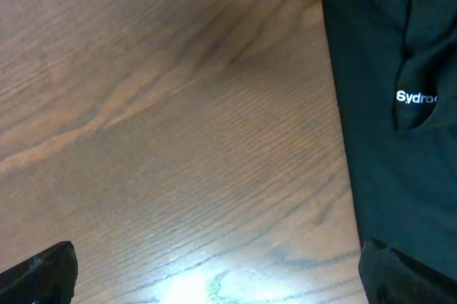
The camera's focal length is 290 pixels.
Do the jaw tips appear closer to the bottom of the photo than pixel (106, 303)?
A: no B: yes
A
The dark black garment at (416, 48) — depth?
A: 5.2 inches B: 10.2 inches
B
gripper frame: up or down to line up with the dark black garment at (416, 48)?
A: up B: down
A
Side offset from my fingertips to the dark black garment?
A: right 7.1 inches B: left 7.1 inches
A
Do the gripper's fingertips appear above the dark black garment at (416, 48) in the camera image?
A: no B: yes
A
